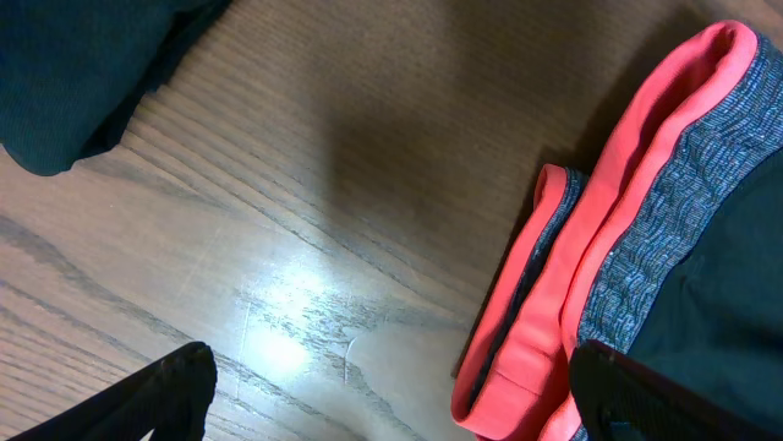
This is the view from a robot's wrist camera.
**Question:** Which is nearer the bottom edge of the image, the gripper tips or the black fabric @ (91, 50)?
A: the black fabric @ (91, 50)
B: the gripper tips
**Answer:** B: the gripper tips

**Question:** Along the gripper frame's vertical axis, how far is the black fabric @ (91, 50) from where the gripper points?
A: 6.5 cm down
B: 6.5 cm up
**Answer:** B: 6.5 cm up

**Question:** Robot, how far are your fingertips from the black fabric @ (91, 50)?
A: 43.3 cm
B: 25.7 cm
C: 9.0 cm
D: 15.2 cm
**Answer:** D: 15.2 cm

